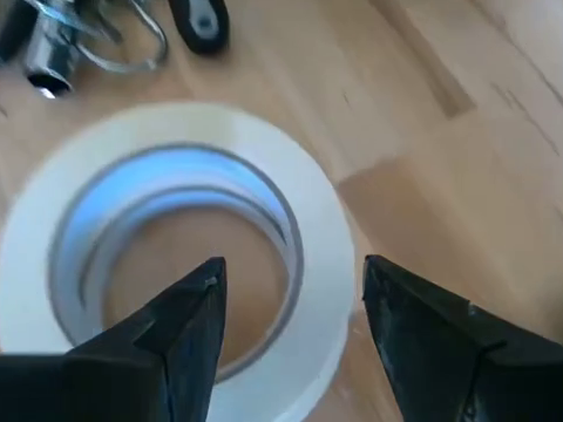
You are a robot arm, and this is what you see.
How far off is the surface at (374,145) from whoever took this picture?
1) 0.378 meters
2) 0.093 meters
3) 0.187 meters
3) 0.187 meters
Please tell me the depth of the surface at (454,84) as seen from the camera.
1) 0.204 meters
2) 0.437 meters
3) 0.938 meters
1) 0.204 meters
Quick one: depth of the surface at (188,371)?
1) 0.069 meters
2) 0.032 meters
1) 0.069 meters
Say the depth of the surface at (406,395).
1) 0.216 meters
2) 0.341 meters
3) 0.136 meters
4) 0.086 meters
4) 0.086 meters
